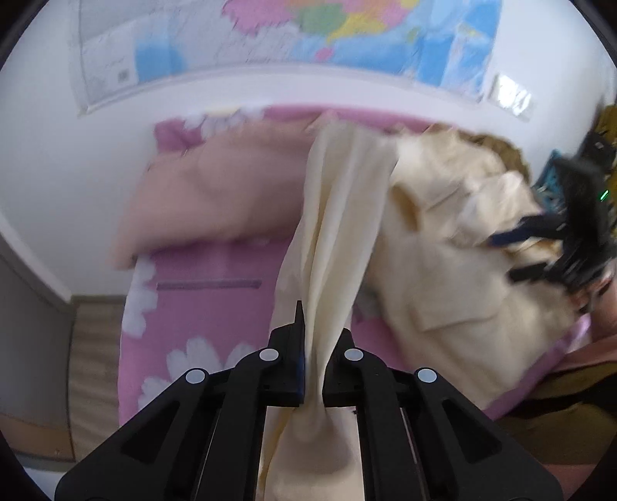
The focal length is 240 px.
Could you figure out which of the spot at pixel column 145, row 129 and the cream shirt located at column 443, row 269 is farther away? Farther: the spot at pixel column 145, row 129
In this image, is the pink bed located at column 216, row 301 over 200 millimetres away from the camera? yes
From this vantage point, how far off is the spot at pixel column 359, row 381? I'd estimate 68 millimetres.
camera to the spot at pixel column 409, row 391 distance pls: It's 63 millimetres away.
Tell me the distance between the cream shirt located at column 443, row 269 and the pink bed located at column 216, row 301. Roughly 241 millimetres.
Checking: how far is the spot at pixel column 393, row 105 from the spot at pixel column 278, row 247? Looks like 418 millimetres.
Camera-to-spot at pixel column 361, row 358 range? Looks like 76 millimetres.
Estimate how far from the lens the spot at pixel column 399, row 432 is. 42 millimetres.
